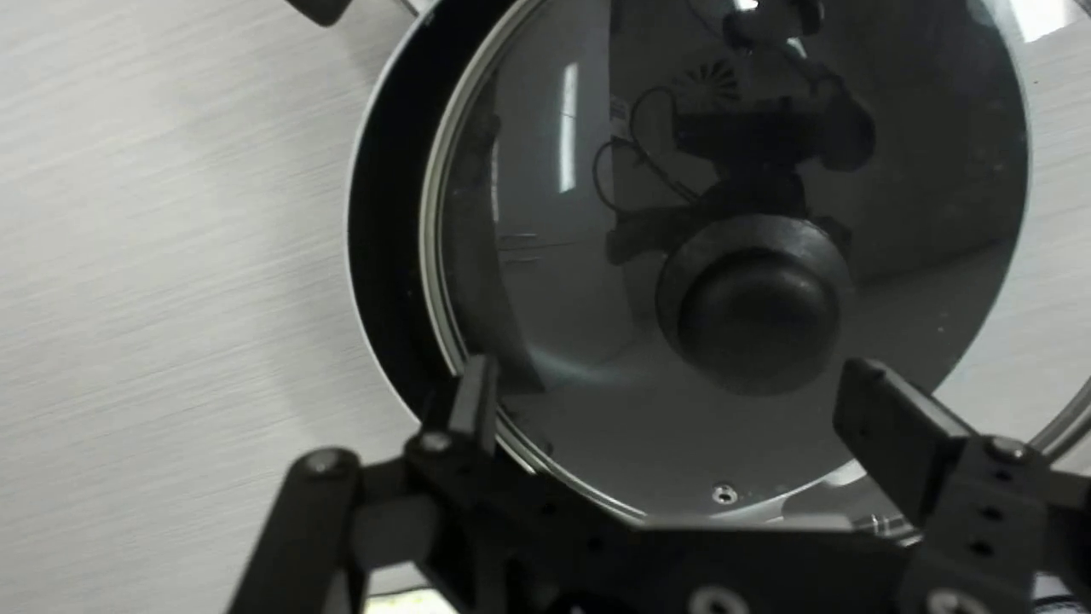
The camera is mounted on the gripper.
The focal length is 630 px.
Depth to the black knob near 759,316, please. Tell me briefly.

Estimated at 17.6 cm.

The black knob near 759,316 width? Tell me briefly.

Approximately 4.4 cm.

